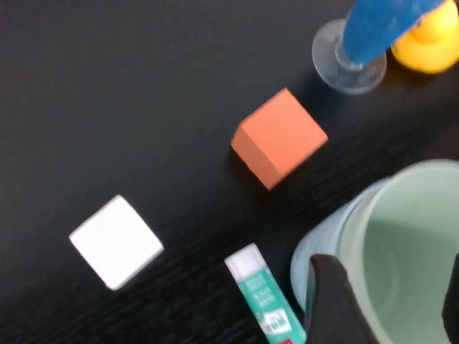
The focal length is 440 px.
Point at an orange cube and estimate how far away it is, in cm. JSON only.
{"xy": [280, 135], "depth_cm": 26.3}
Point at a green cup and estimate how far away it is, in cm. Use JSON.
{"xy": [409, 237], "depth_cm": 23.2}
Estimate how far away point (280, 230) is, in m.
0.281
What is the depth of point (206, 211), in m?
0.279
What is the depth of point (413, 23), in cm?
24.1
